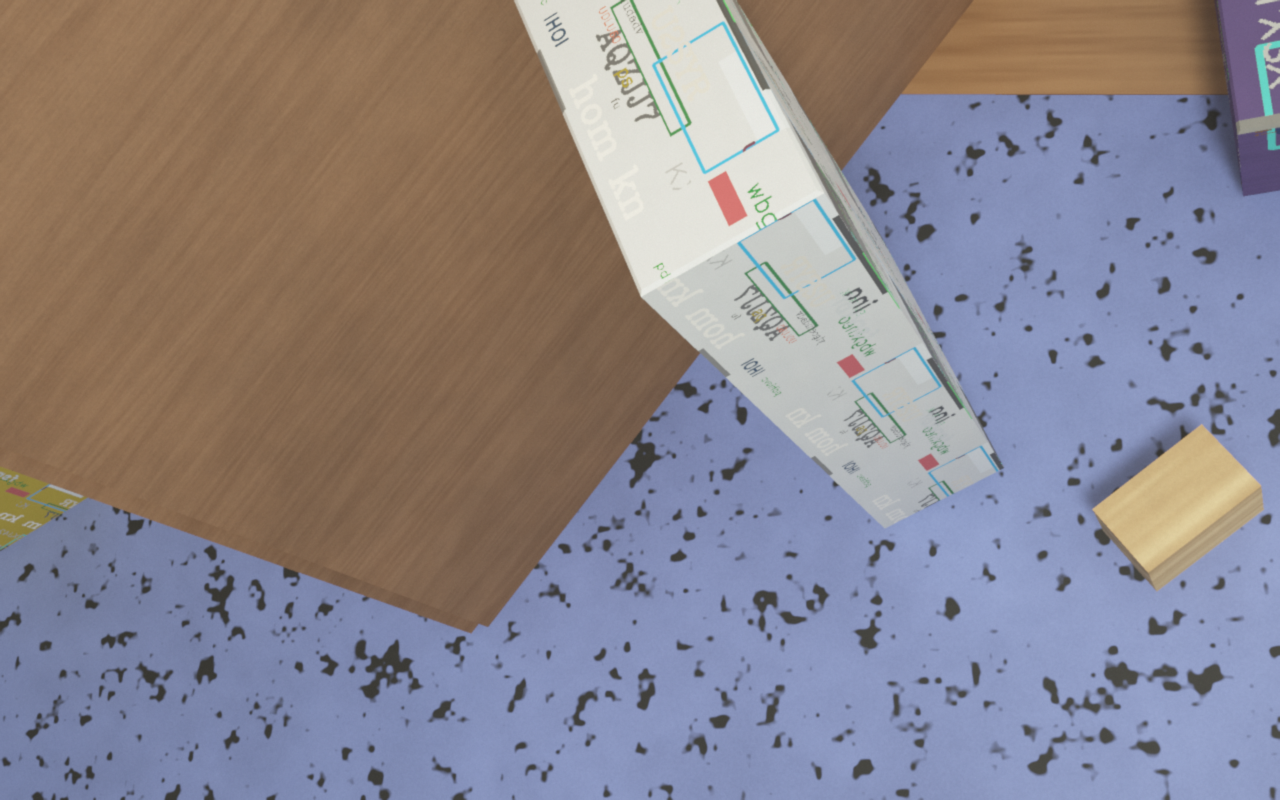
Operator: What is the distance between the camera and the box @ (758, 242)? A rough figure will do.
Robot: Maybe 28 cm.
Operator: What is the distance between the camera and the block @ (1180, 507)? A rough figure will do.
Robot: Maybe 38 cm.
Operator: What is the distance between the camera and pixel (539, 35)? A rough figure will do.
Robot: Maybe 31 cm.
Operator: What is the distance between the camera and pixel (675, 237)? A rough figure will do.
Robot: Maybe 28 cm.
